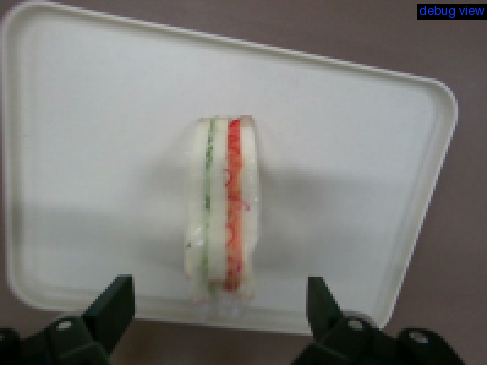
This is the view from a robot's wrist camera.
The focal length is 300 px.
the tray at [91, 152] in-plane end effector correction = Left 12 centimeters; up 7 centimeters
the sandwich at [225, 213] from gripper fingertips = 5 centimeters
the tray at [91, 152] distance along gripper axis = 10 centimeters
